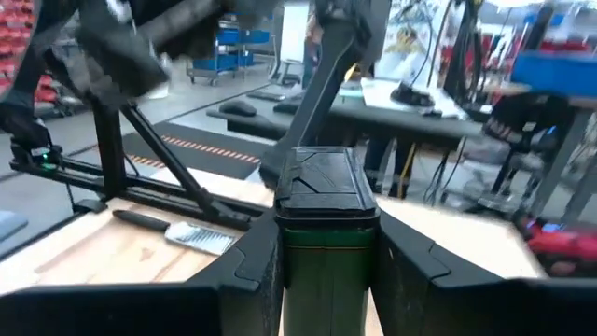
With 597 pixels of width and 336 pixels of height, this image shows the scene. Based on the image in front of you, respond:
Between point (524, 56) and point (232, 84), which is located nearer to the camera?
point (524, 56)

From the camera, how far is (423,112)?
88.6cm

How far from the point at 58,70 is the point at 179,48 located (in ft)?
0.270

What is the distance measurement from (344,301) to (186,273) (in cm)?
42.7

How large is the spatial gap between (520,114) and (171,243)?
8.121 ft

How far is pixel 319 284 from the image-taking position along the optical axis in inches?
3.53

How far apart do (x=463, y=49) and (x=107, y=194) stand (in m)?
1.172

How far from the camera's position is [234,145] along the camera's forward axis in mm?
3203

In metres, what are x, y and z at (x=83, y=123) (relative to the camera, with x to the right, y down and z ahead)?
(-2.389, -0.505, 3.380)

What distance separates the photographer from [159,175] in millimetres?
714

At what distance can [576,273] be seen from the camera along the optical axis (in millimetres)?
1584

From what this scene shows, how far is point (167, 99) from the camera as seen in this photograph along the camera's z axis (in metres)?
4.461

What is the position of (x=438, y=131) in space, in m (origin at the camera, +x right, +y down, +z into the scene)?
(0.378, -0.100, 0.804)

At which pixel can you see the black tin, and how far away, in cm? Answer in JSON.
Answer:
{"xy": [325, 202], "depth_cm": 9.0}

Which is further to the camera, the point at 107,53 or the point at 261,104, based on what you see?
the point at 261,104

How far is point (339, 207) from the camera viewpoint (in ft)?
0.287

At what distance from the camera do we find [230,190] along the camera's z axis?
0.700 metres

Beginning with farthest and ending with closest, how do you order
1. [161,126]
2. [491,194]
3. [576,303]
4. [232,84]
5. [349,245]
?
[232,84], [161,126], [491,194], [349,245], [576,303]
